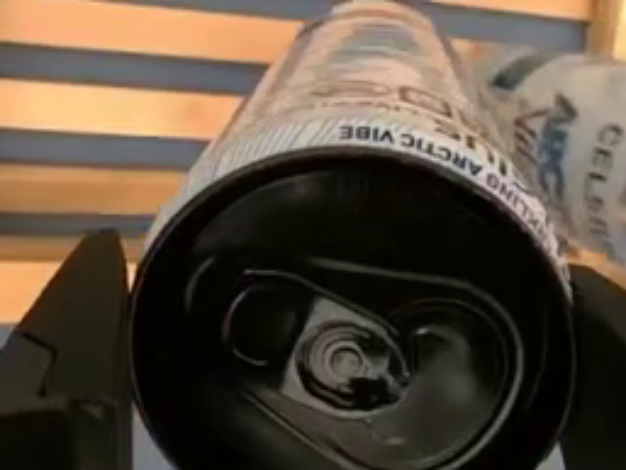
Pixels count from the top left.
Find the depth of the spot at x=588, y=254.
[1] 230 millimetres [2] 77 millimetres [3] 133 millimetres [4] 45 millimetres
1
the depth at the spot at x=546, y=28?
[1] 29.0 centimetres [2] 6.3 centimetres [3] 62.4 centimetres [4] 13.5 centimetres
1
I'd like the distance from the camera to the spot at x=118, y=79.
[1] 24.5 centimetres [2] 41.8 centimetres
1
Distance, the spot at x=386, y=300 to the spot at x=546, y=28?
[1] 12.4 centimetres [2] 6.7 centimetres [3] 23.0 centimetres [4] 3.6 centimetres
3
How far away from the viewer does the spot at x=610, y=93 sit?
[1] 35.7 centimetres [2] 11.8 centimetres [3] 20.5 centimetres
3
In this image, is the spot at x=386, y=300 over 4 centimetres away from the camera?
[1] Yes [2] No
1
